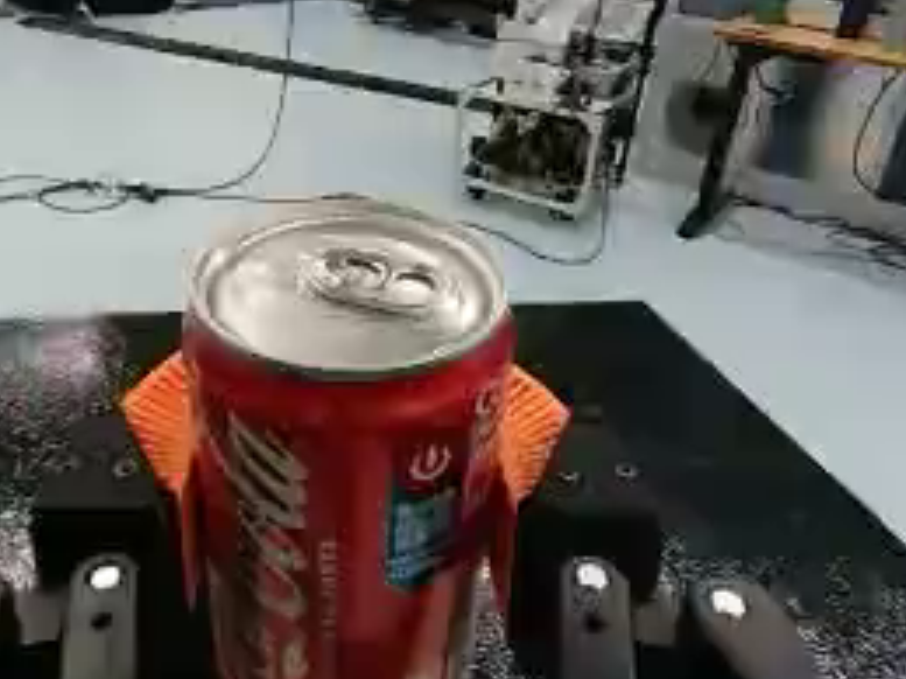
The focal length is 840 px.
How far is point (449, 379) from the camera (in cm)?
12.7
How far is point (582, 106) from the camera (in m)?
2.78
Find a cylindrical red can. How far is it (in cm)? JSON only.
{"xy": [397, 505], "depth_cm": 13.6}
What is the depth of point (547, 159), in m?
2.90
